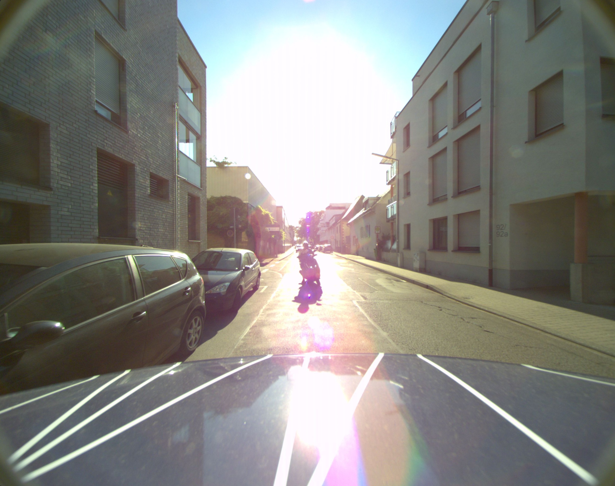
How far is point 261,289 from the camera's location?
8388 millimetres

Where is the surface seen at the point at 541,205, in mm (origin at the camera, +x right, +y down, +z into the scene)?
(6304, -1076, 5847)

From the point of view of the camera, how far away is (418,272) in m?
11.2

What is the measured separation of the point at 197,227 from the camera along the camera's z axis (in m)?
10.9

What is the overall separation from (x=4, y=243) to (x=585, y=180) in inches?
479

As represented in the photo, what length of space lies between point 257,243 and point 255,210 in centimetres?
373

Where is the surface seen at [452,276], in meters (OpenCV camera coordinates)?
(6.17, 1.34, 9.26)

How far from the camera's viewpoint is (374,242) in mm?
20354

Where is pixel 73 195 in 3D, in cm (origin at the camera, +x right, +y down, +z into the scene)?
(-523, -110, 479)

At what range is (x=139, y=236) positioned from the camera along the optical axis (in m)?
6.65

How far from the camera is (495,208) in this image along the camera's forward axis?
722 centimetres

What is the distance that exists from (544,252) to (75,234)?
12744mm

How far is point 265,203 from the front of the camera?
2840cm

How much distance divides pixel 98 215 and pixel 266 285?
5780 mm

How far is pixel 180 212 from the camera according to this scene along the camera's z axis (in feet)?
30.6

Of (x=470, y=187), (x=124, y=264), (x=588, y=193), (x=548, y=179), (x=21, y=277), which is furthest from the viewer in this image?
(x=470, y=187)

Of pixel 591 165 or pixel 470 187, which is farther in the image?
pixel 470 187

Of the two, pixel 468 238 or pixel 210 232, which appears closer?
pixel 468 238

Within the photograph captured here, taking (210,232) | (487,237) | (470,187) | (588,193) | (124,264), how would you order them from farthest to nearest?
(210,232)
(470,187)
(487,237)
(588,193)
(124,264)

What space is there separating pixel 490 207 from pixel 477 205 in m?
0.60

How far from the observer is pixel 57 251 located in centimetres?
446

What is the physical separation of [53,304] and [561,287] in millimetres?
11214

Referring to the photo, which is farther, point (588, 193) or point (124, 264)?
point (588, 193)
